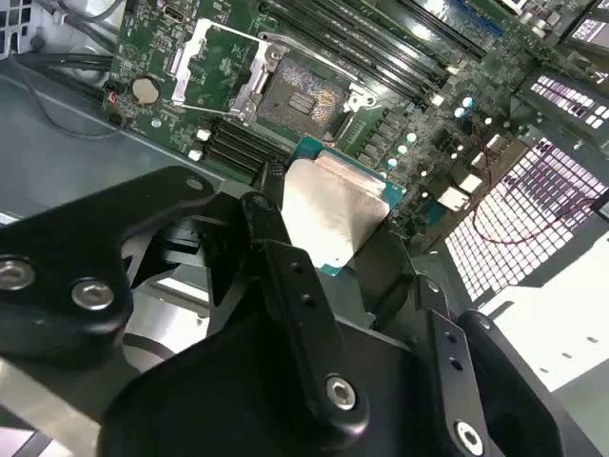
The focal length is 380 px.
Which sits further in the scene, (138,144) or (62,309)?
(138,144)

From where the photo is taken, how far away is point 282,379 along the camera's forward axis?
2.66 inches

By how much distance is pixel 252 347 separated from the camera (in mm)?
72

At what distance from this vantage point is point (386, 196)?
15.1 cm

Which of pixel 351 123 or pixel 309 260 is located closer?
pixel 309 260

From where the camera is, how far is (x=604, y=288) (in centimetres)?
38.6

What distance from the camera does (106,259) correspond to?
69mm

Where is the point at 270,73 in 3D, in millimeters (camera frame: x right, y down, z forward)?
(-24, -116, 286)

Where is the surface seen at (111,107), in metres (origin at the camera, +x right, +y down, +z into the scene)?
(-0.157, -0.098, 0.308)

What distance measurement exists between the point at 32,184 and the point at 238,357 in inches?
8.77

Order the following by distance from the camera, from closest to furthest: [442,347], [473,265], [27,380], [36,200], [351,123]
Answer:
[27,380] < [442,347] < [36,200] < [473,265] < [351,123]

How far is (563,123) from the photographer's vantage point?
9.55 inches

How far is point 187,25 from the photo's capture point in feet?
0.90

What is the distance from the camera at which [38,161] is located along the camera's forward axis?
0.24 m

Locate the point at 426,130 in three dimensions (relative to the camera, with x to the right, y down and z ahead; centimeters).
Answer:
(10.4, -8.0, 31.5)

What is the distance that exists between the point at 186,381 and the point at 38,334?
0.076 ft

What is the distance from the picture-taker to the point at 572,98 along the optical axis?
0.784 feet

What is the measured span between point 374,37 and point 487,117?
0.11 m

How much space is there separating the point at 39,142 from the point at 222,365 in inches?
10.56

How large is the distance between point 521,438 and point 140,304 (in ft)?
1.23

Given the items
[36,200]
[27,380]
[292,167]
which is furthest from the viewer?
[36,200]

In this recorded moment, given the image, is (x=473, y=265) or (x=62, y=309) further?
(x=473, y=265)

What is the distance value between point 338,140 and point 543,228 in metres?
0.16
